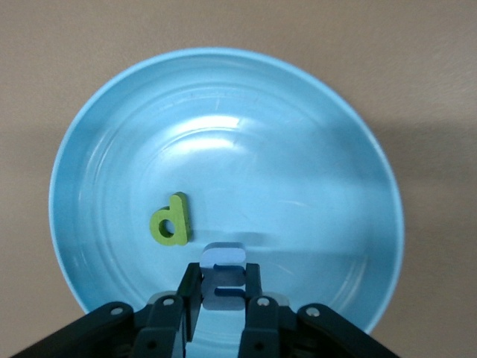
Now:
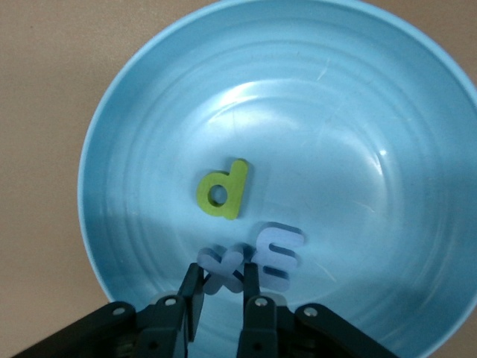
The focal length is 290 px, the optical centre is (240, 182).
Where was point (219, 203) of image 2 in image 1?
[171, 234]
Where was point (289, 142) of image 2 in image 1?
[211, 167]
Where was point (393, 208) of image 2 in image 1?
[317, 197]
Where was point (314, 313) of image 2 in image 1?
on the gripper
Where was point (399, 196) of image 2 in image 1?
[318, 185]
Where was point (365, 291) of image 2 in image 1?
[320, 275]
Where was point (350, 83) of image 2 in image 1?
[241, 104]
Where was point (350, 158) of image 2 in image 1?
[265, 165]
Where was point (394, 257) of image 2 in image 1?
[333, 239]
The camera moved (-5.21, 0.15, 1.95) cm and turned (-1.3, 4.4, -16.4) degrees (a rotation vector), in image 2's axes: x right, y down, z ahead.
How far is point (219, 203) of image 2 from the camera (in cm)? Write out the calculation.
Match in image 1: (171, 234)
Lens distortion: small
With the camera's turn undone = (171, 234) rotated by (1.3, -4.4, 16.4) degrees = (136, 203)
Shift in x = 136 - 219 = -83 px
Pixels from centre = 136 - 240 = -104 px
Depth = (focal length · move right - pixels from centre · move ahead) / shift = (290 · (-5.21) - (-104) · 1.95) / (-83) = (-1510.9 - (-202.8)) / (-83) = -1308.1 / (-83) = 15.8 cm
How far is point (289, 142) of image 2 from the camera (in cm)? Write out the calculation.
Match in image 1: (211, 167)
Lens distortion: small
With the camera's turn undone = (211, 167) rotated by (1.3, -4.4, 16.4) degrees = (195, 149)
Shift in x = 195 - 289 = -94 px
Pixels from centre = 195 - 240 = -45 px
Depth = (focal length · move right - pixels from centre · move ahead) / shift = (290 · (-5.21) - (-45) · 1.95) / (-94) = (-1510.9 - (-87.75)) / (-94) = -1423.15 / (-94) = 15.1 cm
